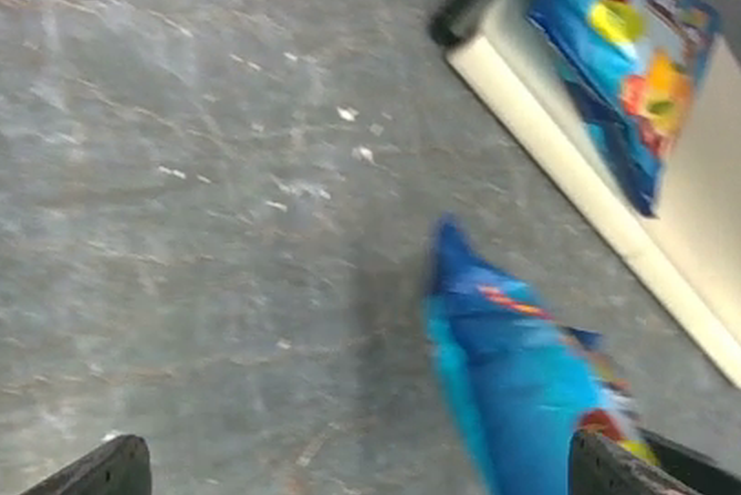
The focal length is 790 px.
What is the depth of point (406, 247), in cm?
48.5
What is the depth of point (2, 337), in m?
0.334
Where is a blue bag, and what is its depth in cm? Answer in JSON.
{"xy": [528, 389], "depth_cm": 34.1}
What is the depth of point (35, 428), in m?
0.342
